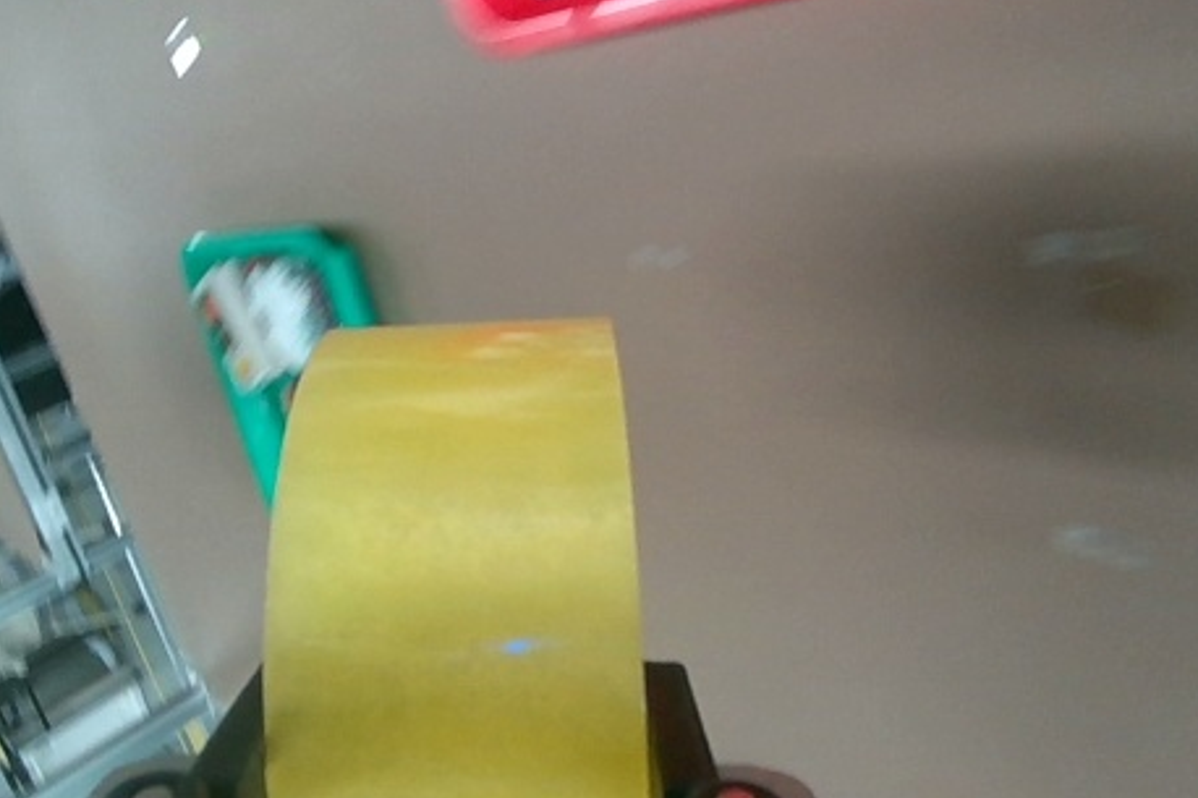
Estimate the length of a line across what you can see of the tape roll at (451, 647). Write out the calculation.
True size ≈ 4.8 cm
Edge pixels: (266, 658), (640, 639)
Size in pixels = √((640 - 266)² + (658 - 639)²) = 374 px
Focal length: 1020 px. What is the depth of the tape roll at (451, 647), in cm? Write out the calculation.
Depth = focal length · true size / size in pixels = 1020 · 4.8 / 374 = 13.1 cm
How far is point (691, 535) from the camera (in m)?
0.60
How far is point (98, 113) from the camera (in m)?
0.98
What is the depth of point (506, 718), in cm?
12.5
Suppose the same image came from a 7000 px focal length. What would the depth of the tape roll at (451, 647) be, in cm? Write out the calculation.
Depth = focal length · true size / size in pixels = 7000 · 4.8 / 374 = 89.8 cm
